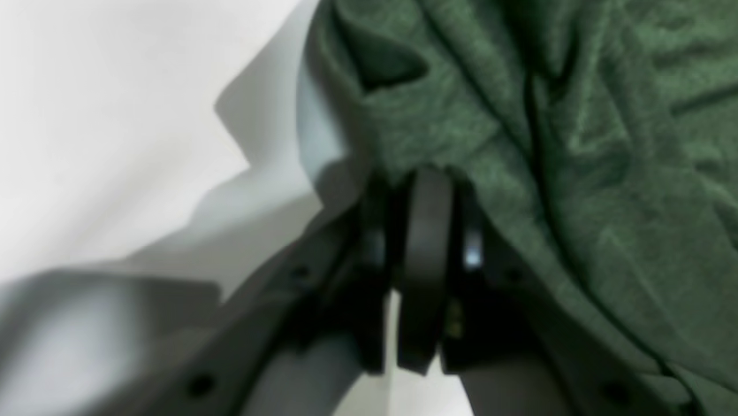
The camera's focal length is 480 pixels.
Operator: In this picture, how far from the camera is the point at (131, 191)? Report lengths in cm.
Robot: approximately 9.6 cm
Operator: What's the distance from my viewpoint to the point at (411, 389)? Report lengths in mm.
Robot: approximately 142 mm
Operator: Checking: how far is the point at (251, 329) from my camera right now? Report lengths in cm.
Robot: approximately 7.3 cm
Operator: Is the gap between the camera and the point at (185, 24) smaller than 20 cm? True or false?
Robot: true
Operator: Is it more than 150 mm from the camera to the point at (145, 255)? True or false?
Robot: false
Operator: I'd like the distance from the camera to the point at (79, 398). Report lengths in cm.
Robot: approximately 9.7 cm
